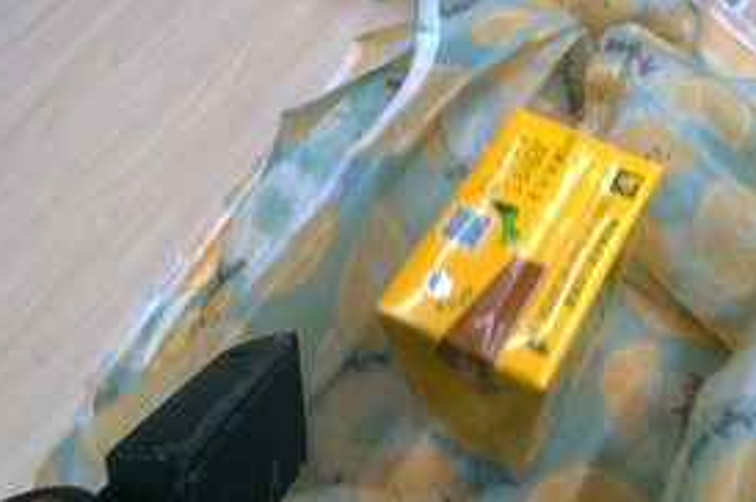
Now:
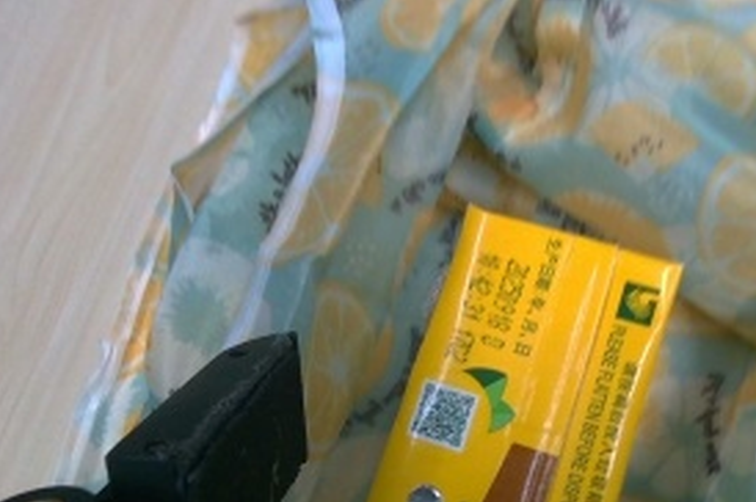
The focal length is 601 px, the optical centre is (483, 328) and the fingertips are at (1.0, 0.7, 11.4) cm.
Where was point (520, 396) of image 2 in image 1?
[527, 225]
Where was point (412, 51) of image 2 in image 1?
[489, 46]
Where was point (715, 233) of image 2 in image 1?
[706, 234]
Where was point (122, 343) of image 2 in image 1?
[192, 262]
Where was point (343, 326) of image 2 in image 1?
[388, 244]
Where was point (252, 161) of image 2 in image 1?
[345, 122]
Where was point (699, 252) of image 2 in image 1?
[691, 250]
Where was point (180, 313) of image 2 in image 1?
[261, 211]
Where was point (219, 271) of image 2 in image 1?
[298, 189]
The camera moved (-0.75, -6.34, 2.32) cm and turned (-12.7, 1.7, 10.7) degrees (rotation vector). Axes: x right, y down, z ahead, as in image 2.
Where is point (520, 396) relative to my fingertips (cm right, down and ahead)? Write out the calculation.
Same point in image 1: (527, 225)
Lens distortion: small
Corrected for the turn = (527, 225) rotated by (12.7, -1.7, -10.7) degrees = (477, 76)
Disparity in y = 76 - 396 = -320 px
Pixels from centre = 76 - 328 = -252 px
Depth = (focal length * move down - pixels from centre * move ahead) / disparity = (601 * (-6.34) - (-252) * 2.32) / (-320) = (-3810.34 - (-584.64)) / (-320) = -3225.7 / (-320) = 10.1 cm
Right of the camera = (x - centre x) * depth / focal length = (520 - 483) * 10.1 / 601 = 0.6 cm
Down from the camera = (y - centre y) * depth / focal length = (396 - 328) * 10.1 / 601 = 1.1 cm
Offset = (right, down, depth) - fingertips = (0.6, 1.1, 10.1) - (1.0, 0.7, 11.4) = (-0.4, 0.4, -1.3) cm
Between the fingers? yes
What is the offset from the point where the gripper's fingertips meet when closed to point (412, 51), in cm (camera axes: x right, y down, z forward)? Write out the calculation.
Same point in image 1: (489, 46)
Lens distortion: small
Corrected for the turn = (489, 46) rotated by (12.7, -1.7, -10.7) degrees = (397, -132)
Disparity in y = -132 - 51 = -183 px
Pixels from centre = -132 - 328 = -460 px
Depth = (focal length * move down - pixels from centre * move ahead) / disparity = (601 * (-6.34) - (-460) * 2.32) / (-183) = (-3810.34 - (-1067.2)) / (-183) = -2743.14 / (-183) = 15.0 cm
Right of the camera = (x - centre x) * depth / focal length = (412 - 483) * 15.0 / 601 = -1.8 cm
Down from the camera = (y - centre y) * depth / focal length = (51 - 328) * 15.0 / 601 = -6.9 cm
Offset = (right, down, depth) - fingertips = (-1.8, -6.9, 15.0) - (1.0, 0.7, 11.4) = (-2.8, -7.6, 3.6) cm
Between the fingers? no
